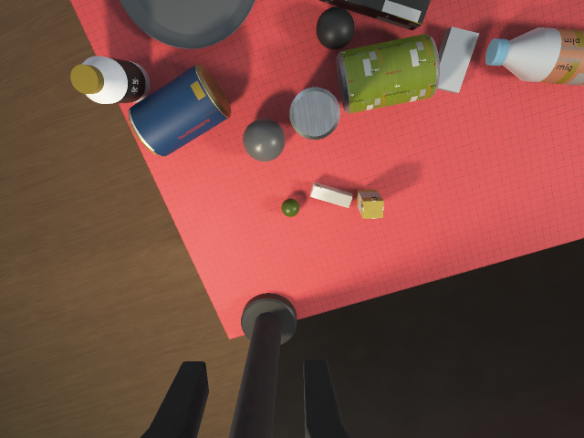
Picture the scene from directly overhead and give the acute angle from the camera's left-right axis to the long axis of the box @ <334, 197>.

16°

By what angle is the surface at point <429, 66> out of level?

0°

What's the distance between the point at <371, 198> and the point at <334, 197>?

0.055 m

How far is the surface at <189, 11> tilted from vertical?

90°

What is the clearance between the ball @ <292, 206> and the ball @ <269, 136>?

0.063 m

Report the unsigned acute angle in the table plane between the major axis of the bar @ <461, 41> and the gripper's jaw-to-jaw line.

77°

